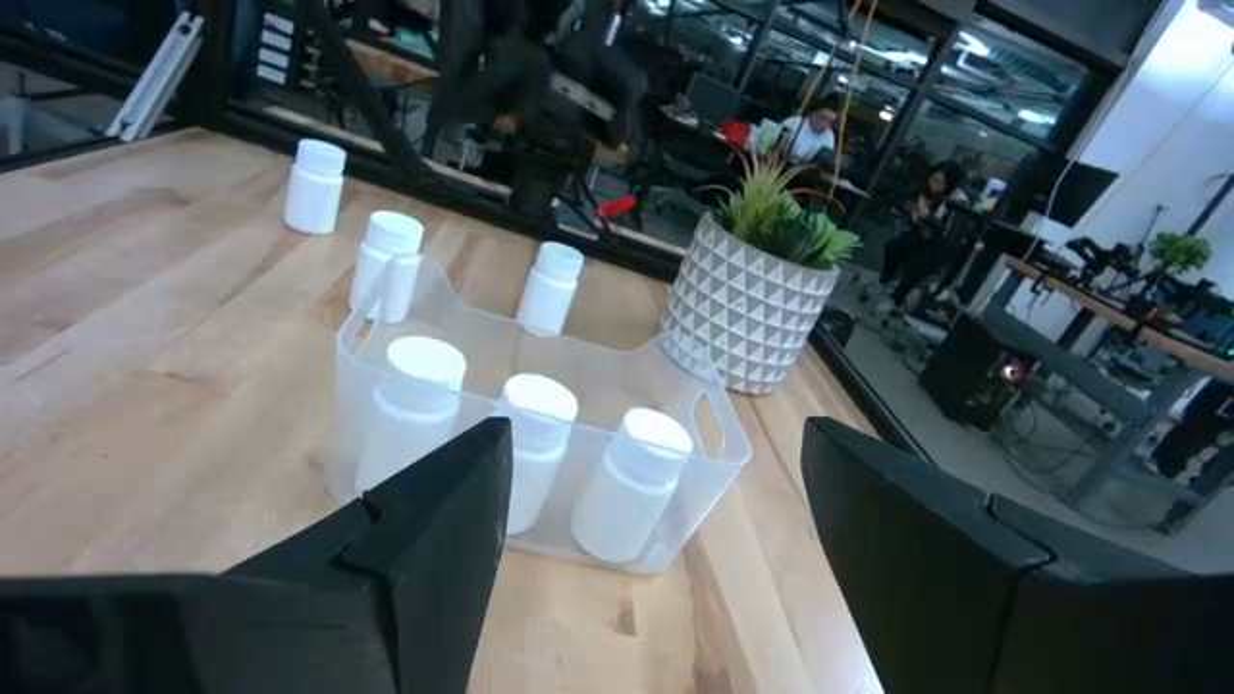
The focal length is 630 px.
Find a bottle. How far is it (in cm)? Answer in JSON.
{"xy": [631, 488], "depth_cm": 28.9}
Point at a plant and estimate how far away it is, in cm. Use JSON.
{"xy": [1180, 251], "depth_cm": 265.9}
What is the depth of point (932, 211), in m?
3.597
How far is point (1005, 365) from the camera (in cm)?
305.7
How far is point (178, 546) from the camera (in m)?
0.244
